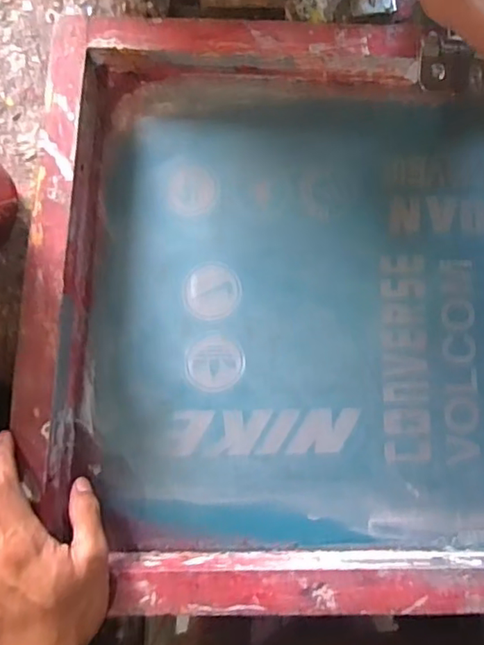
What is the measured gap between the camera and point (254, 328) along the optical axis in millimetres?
463

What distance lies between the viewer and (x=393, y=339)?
45.1 cm

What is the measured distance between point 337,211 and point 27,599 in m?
0.356

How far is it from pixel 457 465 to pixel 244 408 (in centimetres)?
17.9

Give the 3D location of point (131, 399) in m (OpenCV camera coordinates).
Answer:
(-0.085, 0.060, 0.473)

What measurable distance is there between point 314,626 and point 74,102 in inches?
20.44

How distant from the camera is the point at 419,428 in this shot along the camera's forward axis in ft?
1.453

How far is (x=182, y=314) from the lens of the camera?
472mm

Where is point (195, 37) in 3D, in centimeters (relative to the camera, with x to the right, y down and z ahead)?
(-3.6, -23.8, 44.2)

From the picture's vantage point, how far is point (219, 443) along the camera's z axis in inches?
18.25

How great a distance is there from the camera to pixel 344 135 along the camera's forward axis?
18.44 inches

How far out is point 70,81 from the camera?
0.449 m

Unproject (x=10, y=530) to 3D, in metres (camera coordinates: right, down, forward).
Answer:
(-0.147, 0.133, 0.404)

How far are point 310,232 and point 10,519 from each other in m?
0.300

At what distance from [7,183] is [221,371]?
0.248 meters

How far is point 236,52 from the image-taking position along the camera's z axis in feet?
1.446

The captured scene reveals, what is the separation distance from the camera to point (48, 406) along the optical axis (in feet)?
1.455
